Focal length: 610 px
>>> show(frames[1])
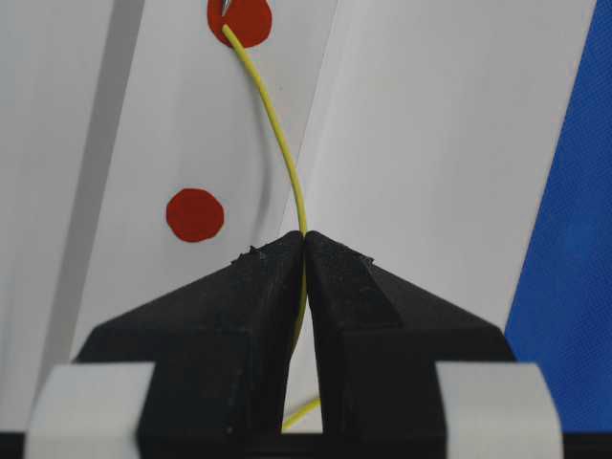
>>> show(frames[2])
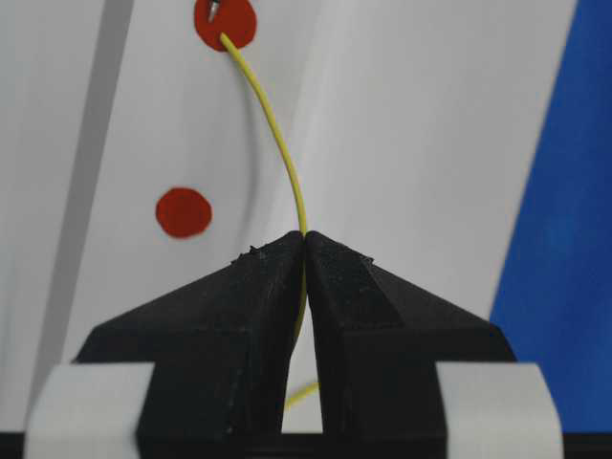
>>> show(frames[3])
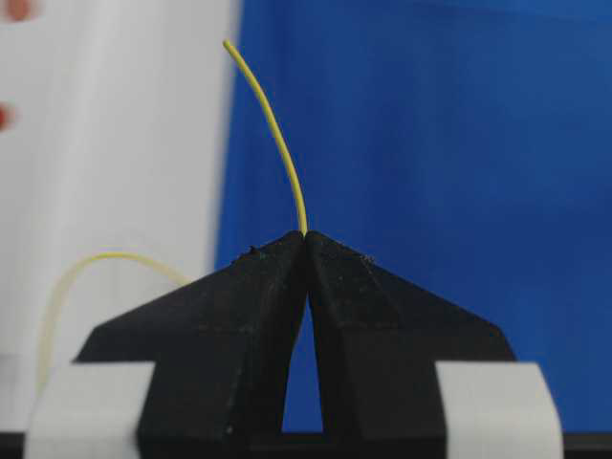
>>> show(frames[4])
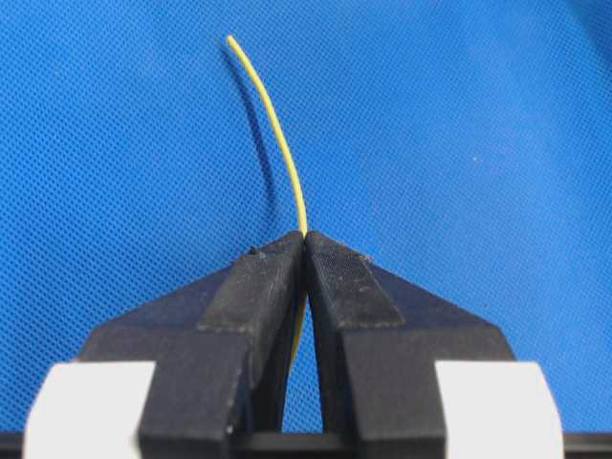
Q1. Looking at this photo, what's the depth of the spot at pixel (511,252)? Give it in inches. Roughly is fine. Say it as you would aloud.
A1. Seven inches

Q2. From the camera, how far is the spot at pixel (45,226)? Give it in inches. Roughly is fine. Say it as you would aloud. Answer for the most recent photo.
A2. Six inches

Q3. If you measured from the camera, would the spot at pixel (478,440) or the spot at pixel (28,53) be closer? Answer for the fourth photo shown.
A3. The spot at pixel (478,440)

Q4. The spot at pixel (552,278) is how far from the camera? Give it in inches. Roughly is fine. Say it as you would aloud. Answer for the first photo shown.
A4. Eight inches

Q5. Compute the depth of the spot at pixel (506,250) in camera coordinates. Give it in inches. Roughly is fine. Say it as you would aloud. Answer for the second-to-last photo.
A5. Thirteen inches

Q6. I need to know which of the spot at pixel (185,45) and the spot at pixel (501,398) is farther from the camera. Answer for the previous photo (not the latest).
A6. The spot at pixel (185,45)

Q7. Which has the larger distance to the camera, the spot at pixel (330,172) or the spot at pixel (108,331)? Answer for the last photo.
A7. The spot at pixel (330,172)

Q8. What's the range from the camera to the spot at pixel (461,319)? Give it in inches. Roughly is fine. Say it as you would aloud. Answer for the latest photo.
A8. Three inches

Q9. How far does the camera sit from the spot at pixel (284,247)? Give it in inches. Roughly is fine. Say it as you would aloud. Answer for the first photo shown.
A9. Six inches

